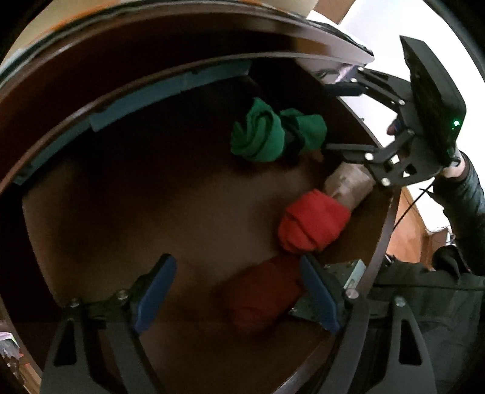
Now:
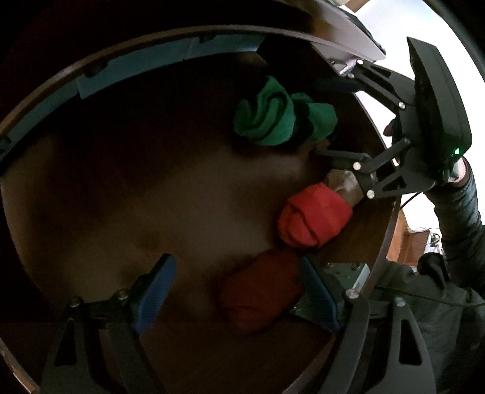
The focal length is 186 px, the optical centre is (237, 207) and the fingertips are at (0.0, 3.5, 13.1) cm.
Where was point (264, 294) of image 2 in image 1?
[262, 294]
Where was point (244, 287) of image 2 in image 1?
[243, 288]
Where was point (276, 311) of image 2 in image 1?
[276, 312]
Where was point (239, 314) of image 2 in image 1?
[239, 314]
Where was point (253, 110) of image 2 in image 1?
[244, 130]
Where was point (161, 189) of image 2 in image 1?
[168, 207]
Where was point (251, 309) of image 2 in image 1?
[251, 310]
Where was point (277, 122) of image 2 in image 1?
[266, 138]
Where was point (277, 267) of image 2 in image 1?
[275, 270]
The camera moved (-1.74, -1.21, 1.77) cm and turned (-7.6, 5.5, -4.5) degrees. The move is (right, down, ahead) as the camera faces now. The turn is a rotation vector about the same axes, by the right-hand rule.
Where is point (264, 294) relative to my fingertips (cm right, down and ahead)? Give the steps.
Same point in image 1: (262, 294)
Lens distortion: small
With the camera's turn undone = (262, 294) rotated by (7.6, -5.5, 4.5) degrees = (238, 266)
Disparity in y = 266 - 294 = -28 px
Pixels from centre = 266 - 207 = 59 px
Depth = (focal length × move down - pixels from centre × move ahead) / disparity = (186 × (-1.21) - 59 × 1.77) / (-28) = (-225.06 - 104.43) / (-28) = -329.49 / (-28) = 11.8 cm
Right of the camera ≈ 1.9 cm
Down from the camera ≈ 6.0 cm
Offset = (right, down, depth) - fingertips = (1.9, 6.0, 11.8) - (0.0, 3.5, 13.1) = (1.9, 2.5, -1.3) cm
If I closed now, would that point be between the fingertips? no
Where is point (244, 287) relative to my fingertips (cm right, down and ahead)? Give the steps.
Same point in image 1: (243, 288)
Lens distortion: small
With the camera's turn undone = (243, 288) rotated by (7.6, -5.5, 4.5) degrees = (220, 260)
Disparity in y = 260 - 287 = -27 px
Pixels from centre = 260 - 207 = 53 px
Depth = (focal length × move down - pixels from centre × move ahead) / disparity = (186 × (-1.21) - 53 × 1.77) / (-27) = (-225.06 - 93.81) / (-27) = -318.87 / (-27) = 11.8 cm
Right of the camera ≈ 0.4 cm
Down from the camera ≈ 5.4 cm
Offset = (right, down, depth) - fingertips = (0.4, 5.4, 11.8) - (0.0, 3.5, 13.1) = (0.4, 1.9, -1.3) cm
If I closed now, would that point be between the fingertips? maybe
